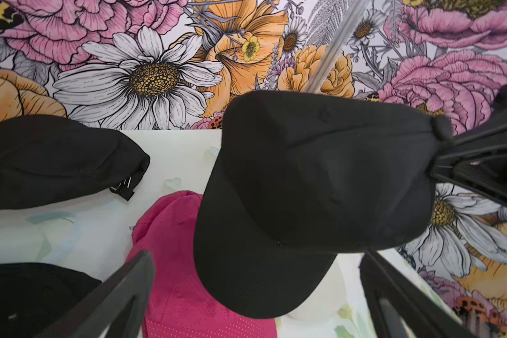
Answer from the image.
What's the image-vertical offset of the hot pink cap located at [184, 313] from the gripper's line in the wrist camera (m)? Answer: 0.203 metres down
hmm, the black cap located at [39, 160]... left of my hand or right? Answer: left
The hot pink cap located at [184, 313] sits on which side of the fingers, left or right? Answer: left
I want to know how far the black cap located at [39, 160] is from the camera. Use m. Answer: about 0.293 metres
